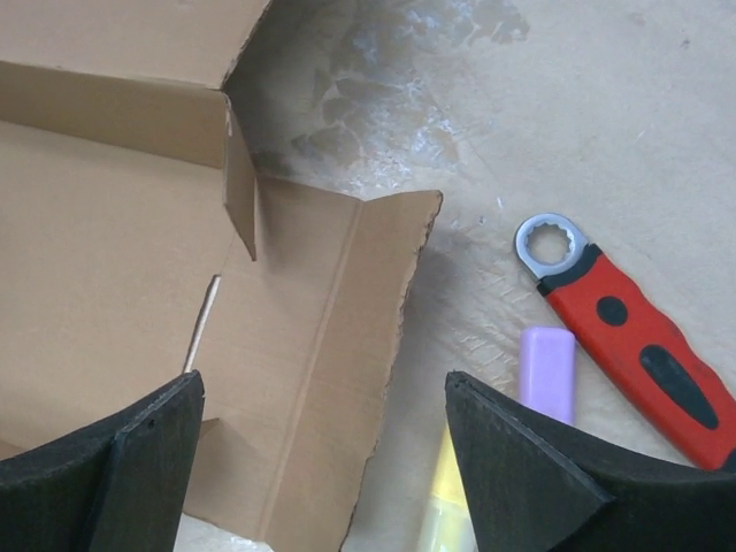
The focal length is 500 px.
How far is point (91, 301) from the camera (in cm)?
28.0
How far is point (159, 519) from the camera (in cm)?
10.5
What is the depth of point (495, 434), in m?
0.104
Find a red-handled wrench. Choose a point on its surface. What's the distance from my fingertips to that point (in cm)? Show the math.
Where the fingertips would meet: at (325, 371), depth ≈ 14.8 cm
Red-handled wrench: at (638, 347), depth ≈ 21.7 cm
Forward = object depth − fingertip depth = 21.7 − 14.8 = 6.9 cm
Right of the fingertips ≈ 13.7 cm
Down from the fingertips ≈ 0.2 cm
Distance = √(forward² + right² + down²) = √(6.9² + 13.7² + 0.2²) = 15.3 cm
